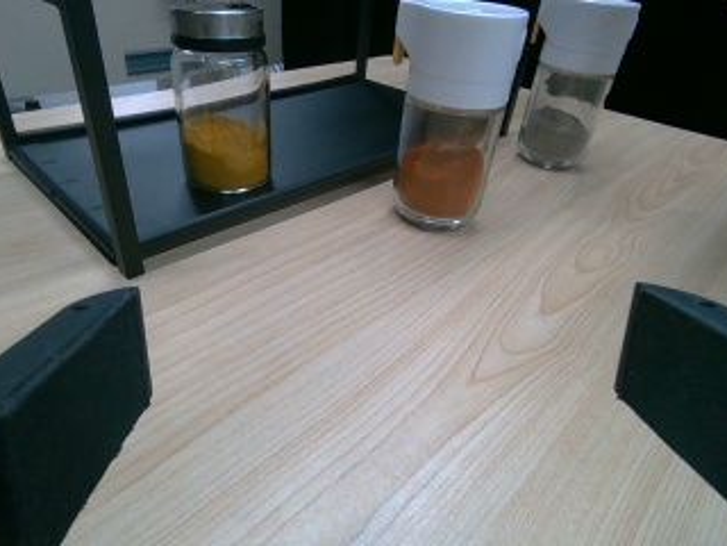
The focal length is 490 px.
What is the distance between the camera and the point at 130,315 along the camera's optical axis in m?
0.081

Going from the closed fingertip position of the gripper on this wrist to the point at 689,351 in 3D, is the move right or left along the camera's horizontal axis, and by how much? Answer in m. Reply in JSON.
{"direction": "right", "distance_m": 0.050}

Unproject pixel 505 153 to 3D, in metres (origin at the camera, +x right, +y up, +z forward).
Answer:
(0.135, 0.114, 0.483)

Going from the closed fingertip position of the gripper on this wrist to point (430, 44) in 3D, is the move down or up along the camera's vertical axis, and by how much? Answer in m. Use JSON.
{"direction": "up", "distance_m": 0.132}

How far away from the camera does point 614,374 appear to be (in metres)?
0.240

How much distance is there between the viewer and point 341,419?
0.199m

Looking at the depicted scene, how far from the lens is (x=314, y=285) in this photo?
27.4cm

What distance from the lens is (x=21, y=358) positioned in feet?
0.205

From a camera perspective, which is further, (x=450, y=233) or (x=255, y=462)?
(x=450, y=233)

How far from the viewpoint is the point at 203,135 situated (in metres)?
0.309

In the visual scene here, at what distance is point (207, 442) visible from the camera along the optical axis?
183mm

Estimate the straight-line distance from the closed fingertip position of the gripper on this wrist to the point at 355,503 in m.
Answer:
0.092

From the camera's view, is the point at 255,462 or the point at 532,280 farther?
the point at 532,280

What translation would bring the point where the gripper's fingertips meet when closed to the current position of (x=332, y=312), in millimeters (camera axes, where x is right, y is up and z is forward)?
(-18, -13, 142)

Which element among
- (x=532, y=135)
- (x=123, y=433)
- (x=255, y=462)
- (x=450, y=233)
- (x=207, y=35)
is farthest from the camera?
(x=532, y=135)

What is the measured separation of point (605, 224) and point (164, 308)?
0.312 meters

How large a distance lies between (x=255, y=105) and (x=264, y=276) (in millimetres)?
117

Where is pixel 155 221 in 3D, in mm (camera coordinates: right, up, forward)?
(-128, 31, 295)

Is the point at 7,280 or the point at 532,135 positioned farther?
the point at 532,135

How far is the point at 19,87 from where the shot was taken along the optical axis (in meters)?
1.365

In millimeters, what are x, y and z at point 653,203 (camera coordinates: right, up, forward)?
(235, 56, 417)

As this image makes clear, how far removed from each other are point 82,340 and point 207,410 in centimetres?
13.8

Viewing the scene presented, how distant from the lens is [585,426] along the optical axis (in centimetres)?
21.3

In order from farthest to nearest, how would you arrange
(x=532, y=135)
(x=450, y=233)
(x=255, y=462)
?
(x=532, y=135) → (x=450, y=233) → (x=255, y=462)

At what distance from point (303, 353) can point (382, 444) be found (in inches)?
2.31

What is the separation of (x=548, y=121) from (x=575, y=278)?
0.593 feet

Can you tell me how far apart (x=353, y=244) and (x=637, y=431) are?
0.586ft
